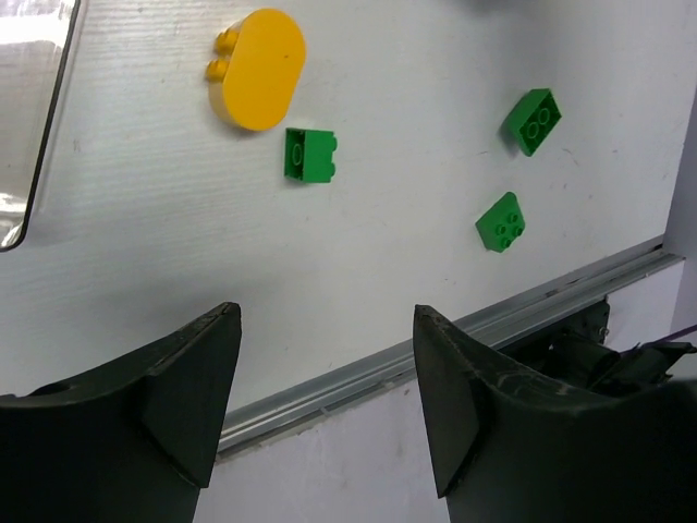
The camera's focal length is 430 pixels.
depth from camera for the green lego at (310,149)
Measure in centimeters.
Measured from the camera, the green lego at (310,149) is 25.7cm away.
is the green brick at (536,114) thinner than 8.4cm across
Yes.
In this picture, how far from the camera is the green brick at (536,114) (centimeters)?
The estimated depth of the green brick at (536,114) from the camera is 35.7cm.
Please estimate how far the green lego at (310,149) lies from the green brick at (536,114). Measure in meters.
In the real scene, the green lego at (310,149) and the green brick at (536,114) are separated by 0.216m, point to point.
